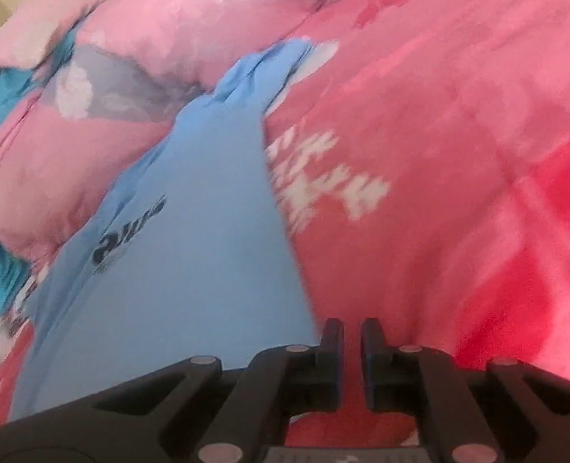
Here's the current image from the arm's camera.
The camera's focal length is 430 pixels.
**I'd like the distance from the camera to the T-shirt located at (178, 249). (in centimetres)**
35 cm

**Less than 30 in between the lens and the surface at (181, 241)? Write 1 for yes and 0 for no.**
1

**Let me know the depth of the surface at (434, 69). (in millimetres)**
273 mm

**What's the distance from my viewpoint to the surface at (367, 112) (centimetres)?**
29 cm

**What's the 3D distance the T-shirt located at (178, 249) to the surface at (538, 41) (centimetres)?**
31 cm

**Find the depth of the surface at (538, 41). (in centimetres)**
22 cm

